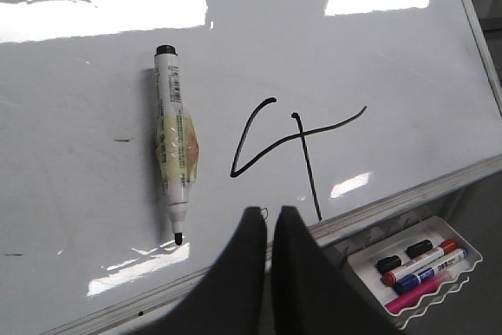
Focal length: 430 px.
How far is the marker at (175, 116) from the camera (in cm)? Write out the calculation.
True size ≈ 13.1 cm
Edge pixels: (171, 46), (182, 233)
Size in pixels = sqrt((182 - 171)^2 + (233 - 46)^2) = 187 px
Depth = focal length * true size / size in pixels = 430 * 13.1 / 187 = 30.1 cm
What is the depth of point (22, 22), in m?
0.28
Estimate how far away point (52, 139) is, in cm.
27.0
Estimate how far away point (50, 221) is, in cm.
25.9
